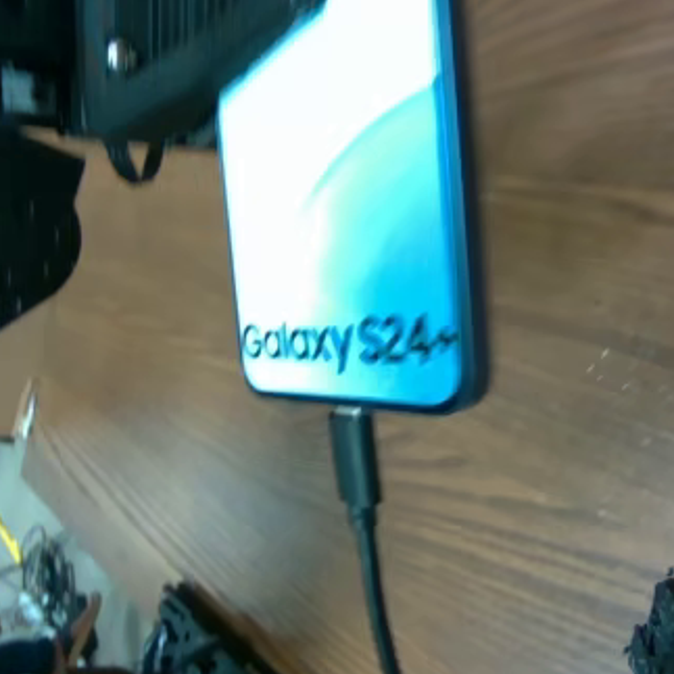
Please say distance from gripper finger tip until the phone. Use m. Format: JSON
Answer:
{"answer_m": 0.088}
